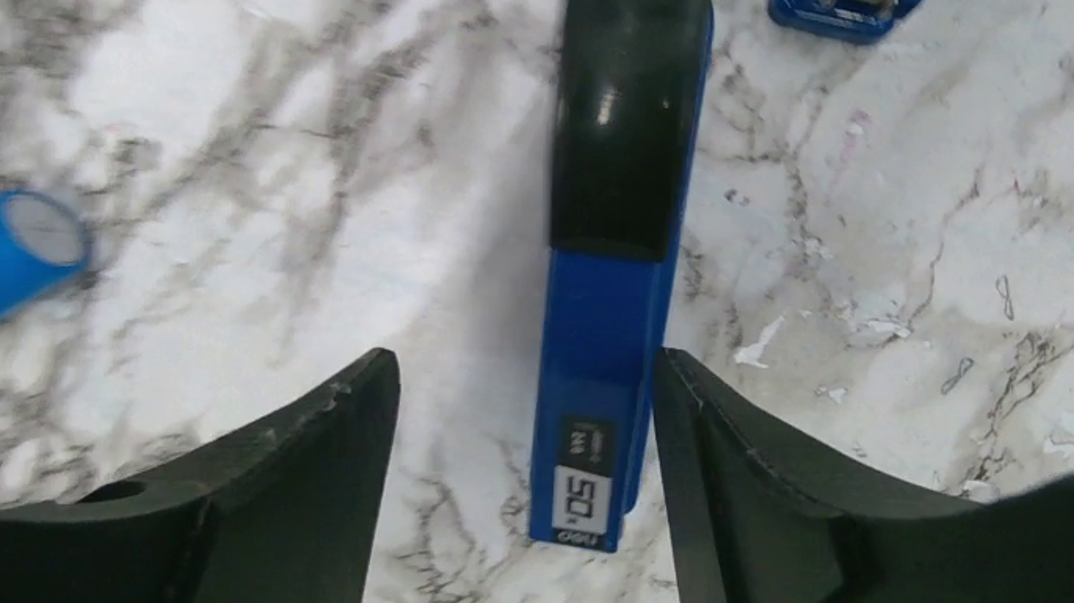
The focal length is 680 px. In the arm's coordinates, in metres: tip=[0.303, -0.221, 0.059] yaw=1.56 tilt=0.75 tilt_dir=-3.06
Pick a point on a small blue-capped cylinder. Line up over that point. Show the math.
Small blue-capped cylinder: pixel (16, 246)
Where the gripper would land: (529, 362)
Gap right in the picture ≈ -0.137 m
Gap up in the picture ≈ 0.023 m
Picture right, in the arm's axes = (cos(yaw), sin(yaw)) = (cos(1.56), sin(1.56)) = (0.011, 1.000)
Picture up, in the arm's axes = (-sin(yaw), cos(yaw)) = (-1.000, 0.011)
Move = gap right · picture right + gap up · picture up = -0.137 · (0.011, 1.000) + 0.023 · (-1.000, 0.011) = (-0.025, -0.137) m
New position = tip + move = (0.303, -0.221) + (-0.025, -0.137) = (0.278, -0.358) m
Length of the move = √((-0.025)² + (-0.137)²) = 0.139 m
Lined up before moving (within 0.02 m)? 0.139 ≥ 0.02, so no
